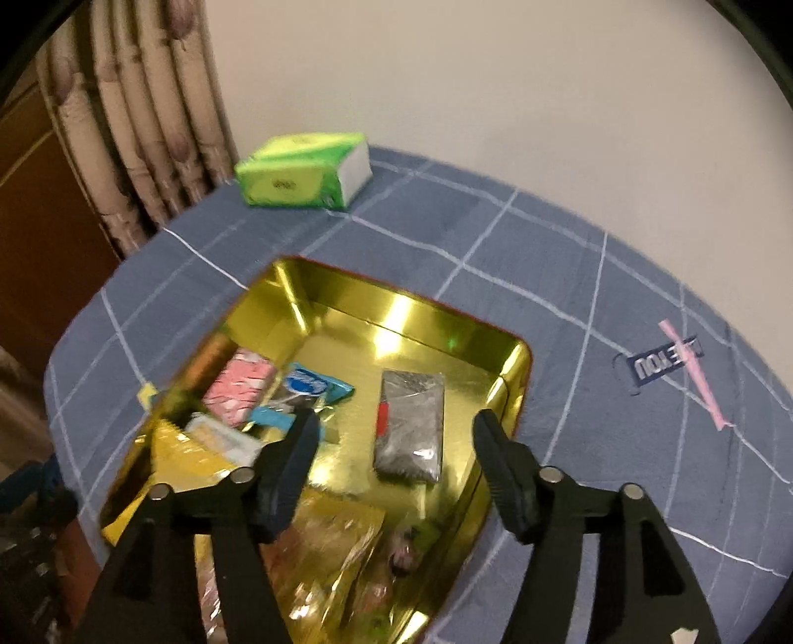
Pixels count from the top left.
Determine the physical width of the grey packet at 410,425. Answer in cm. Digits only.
3.5

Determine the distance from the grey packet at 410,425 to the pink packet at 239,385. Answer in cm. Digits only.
10.5

